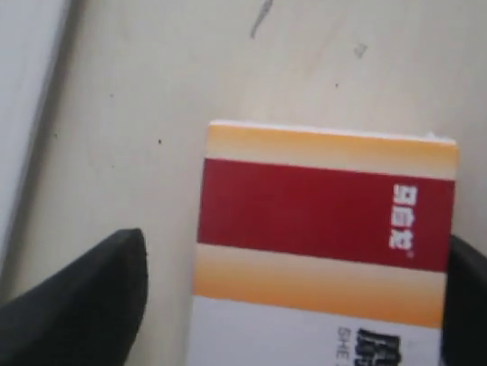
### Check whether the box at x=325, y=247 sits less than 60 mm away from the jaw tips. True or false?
True

